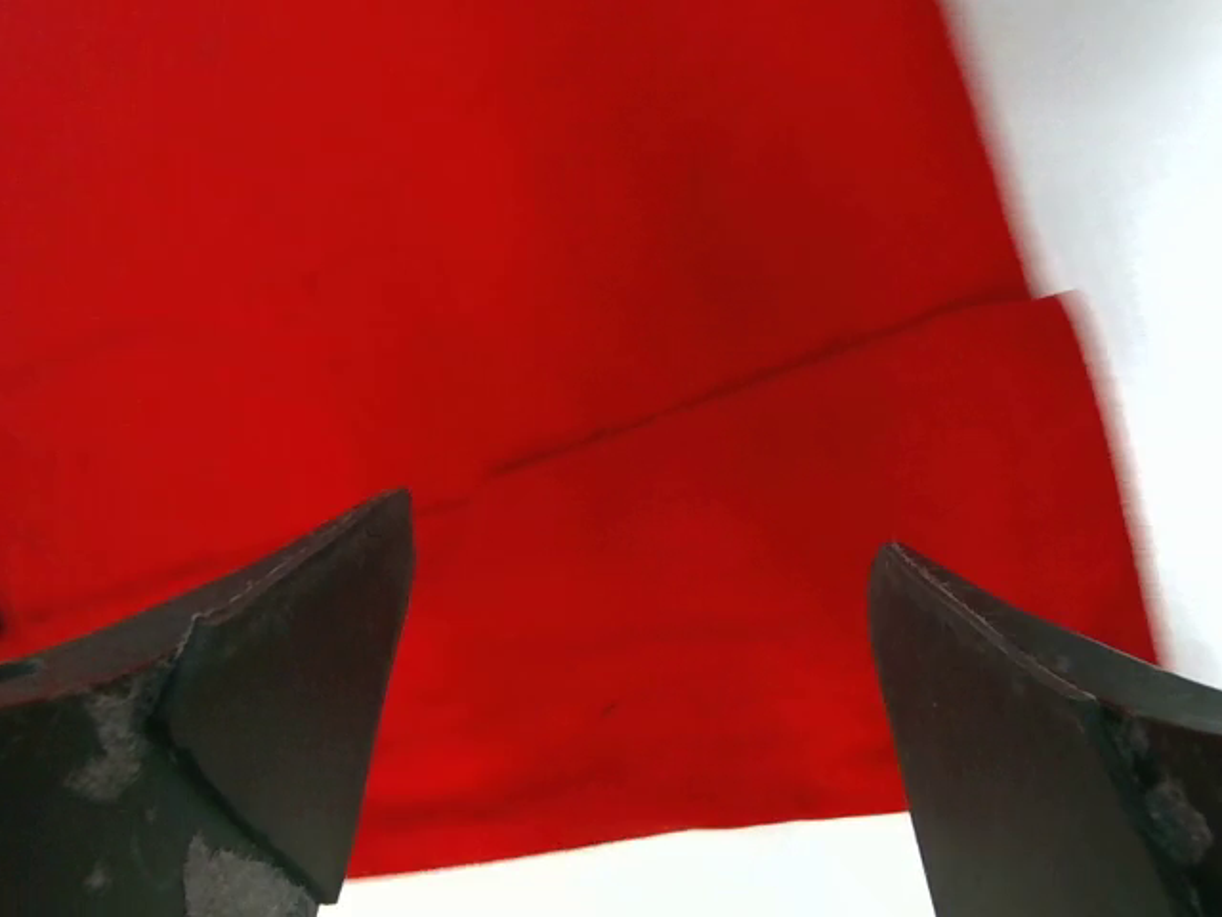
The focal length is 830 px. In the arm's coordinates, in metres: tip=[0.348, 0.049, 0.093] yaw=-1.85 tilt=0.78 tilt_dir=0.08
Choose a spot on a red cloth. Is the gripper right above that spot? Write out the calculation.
Red cloth: at (554, 258)
Going straight down, the gripper lands at: (734, 478)
Error right in the image ≈ -0.052 m
Error up in the image ≈ 0.059 m
Image right, in the arm's axes = (cos(yaw), sin(yaw)) = (cos(-1.85), sin(-1.85)) = (-0.276, -0.961)
Image up, in the arm's axes = (-sin(yaw), cos(yaw)) = (0.961, -0.276)
Move = error right × image right + error up × image up = -0.052 × (-0.276, -0.961) + 0.059 × (0.961, -0.276) = (0.071, 0.034) m
Target = tip + move = (0.348, 0.049) + (0.071, 0.034) = (0.419, 0.083) m
Length of the move = √(0.071² + 0.034²) = 0.079 m
Lined up (within 0.02 m)? 0.079 ≥ 0.02, so no
